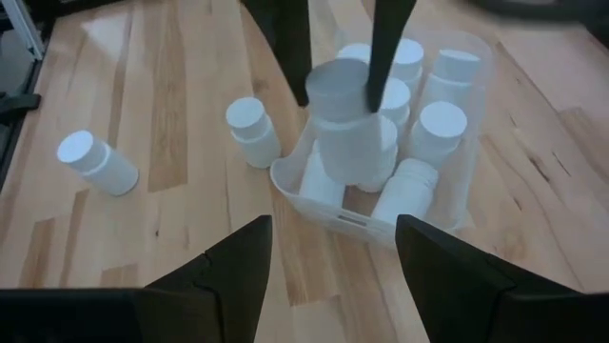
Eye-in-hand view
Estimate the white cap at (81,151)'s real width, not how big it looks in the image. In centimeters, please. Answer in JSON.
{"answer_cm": 4.1}
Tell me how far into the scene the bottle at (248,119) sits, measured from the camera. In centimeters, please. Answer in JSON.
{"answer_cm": 27.5}
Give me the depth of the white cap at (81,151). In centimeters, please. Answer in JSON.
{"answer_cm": 28.5}
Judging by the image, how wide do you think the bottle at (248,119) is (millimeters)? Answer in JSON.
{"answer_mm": 36}
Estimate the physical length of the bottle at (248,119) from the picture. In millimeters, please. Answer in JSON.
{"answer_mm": 73}
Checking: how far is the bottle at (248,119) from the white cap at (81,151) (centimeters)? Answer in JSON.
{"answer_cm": 16.1}
